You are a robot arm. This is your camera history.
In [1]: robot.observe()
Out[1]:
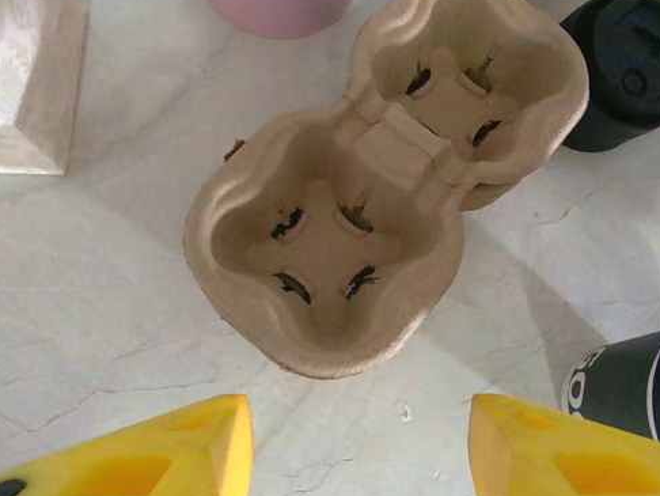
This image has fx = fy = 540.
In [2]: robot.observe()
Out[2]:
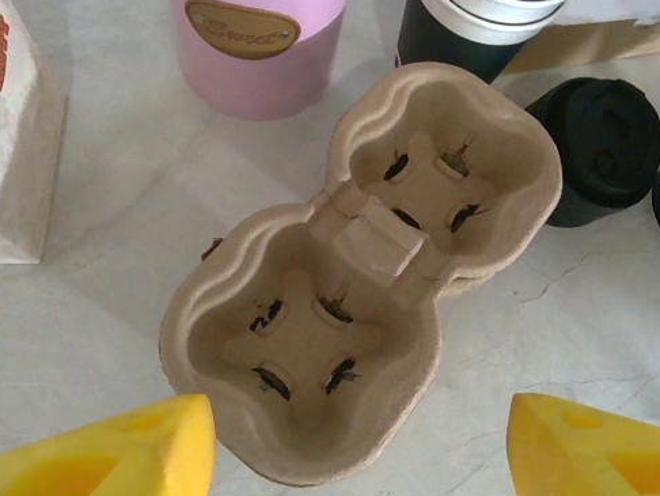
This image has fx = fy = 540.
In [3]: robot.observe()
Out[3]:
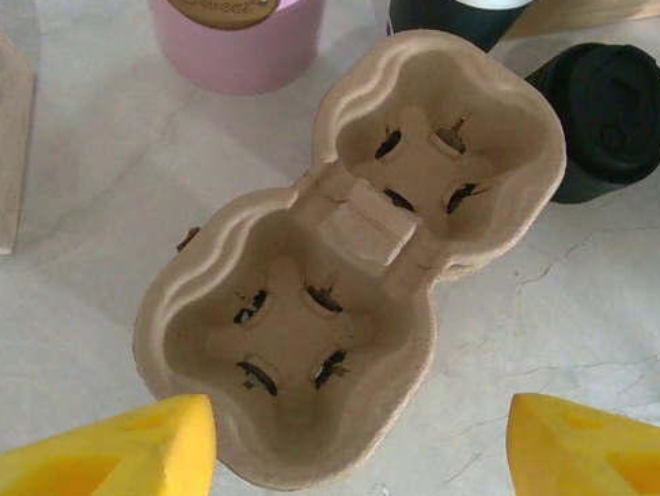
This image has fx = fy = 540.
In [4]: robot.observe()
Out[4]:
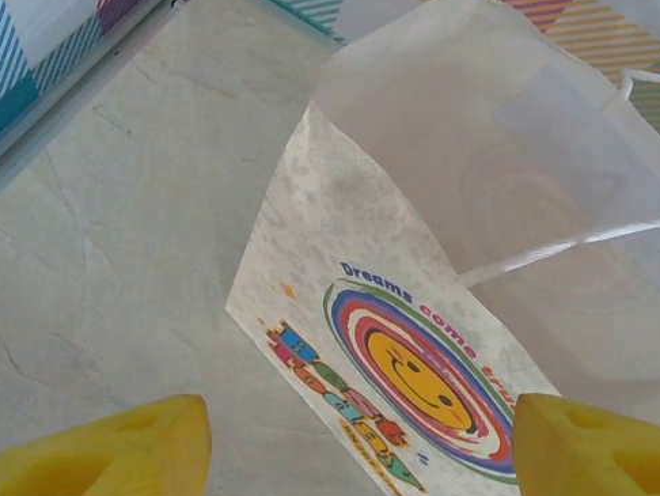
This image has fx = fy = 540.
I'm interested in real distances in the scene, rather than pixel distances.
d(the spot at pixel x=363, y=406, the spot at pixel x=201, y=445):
0.236 metres.
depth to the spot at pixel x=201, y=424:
0.093 metres.
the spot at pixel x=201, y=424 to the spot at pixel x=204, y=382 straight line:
0.310 metres.
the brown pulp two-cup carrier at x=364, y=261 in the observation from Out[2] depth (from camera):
0.242 metres.
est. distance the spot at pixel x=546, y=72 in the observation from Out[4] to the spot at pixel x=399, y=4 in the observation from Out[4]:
0.305 metres.
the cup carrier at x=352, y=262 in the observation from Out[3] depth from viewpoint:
0.225 metres.
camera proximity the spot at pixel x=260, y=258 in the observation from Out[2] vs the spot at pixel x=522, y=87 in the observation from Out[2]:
The spot at pixel x=260, y=258 in the observation from Out[2].
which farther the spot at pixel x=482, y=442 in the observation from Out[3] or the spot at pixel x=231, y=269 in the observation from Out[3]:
The spot at pixel x=482, y=442 in the observation from Out[3].
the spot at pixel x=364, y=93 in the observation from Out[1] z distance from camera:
0.252 metres.
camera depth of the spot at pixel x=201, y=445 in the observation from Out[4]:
0.092 metres.
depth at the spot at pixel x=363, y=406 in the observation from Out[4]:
0.317 metres.
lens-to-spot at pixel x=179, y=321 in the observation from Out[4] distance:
0.399 metres.
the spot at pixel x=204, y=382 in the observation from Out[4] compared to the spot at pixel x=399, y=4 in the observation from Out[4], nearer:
The spot at pixel x=204, y=382 in the observation from Out[4].
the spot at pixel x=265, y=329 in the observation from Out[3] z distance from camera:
0.255 metres.
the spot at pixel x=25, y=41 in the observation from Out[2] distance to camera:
0.266 metres.
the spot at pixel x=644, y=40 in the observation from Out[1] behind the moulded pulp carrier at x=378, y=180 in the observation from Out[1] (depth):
0.058 metres.
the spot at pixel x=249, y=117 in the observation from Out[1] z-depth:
0.326 metres.
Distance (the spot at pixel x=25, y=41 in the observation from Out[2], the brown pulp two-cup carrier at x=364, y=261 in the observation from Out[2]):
0.201 metres.
